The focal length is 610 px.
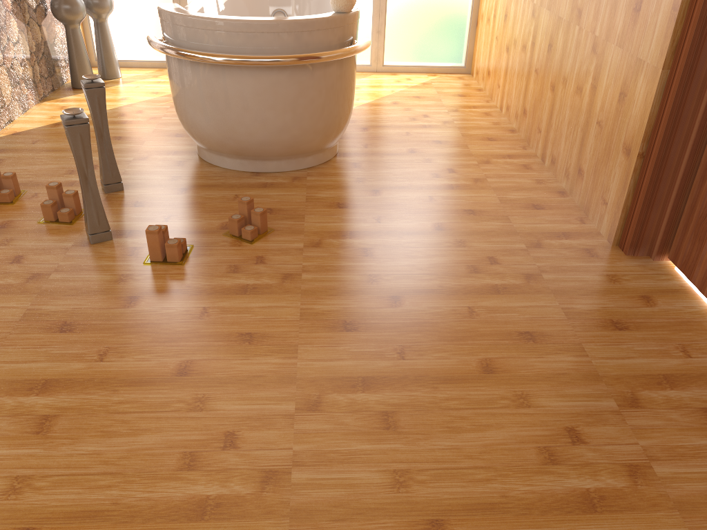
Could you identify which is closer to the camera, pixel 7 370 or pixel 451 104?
pixel 7 370

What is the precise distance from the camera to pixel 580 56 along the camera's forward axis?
8.53 ft

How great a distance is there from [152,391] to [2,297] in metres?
0.71

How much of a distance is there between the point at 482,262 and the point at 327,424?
3.13ft

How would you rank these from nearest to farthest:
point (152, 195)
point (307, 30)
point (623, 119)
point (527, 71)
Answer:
point (623, 119), point (307, 30), point (152, 195), point (527, 71)

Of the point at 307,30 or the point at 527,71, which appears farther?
the point at 527,71

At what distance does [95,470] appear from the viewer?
53.7 inches

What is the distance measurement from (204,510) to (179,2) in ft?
12.5

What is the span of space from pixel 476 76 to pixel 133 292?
319 cm

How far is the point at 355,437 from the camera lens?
147cm

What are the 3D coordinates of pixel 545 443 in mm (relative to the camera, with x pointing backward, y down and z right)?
(-1472, 429, 461)

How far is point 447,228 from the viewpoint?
241 cm

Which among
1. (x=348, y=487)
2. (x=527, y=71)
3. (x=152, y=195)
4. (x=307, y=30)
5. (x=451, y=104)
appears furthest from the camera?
(x=451, y=104)

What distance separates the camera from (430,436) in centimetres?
148

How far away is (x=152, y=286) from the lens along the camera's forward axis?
6.56 feet

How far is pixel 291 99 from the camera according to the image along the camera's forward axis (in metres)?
2.54

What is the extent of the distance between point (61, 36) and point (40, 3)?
31 centimetres

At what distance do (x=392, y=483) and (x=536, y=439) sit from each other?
383 mm

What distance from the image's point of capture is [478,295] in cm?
201

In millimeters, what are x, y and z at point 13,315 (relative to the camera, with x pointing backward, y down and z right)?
(-1846, 151, -1025)

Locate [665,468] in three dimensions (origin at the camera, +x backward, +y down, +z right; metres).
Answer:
(-1.42, 0.47, 0.72)

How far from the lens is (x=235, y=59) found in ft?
7.67

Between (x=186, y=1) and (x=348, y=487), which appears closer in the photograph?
(x=348, y=487)
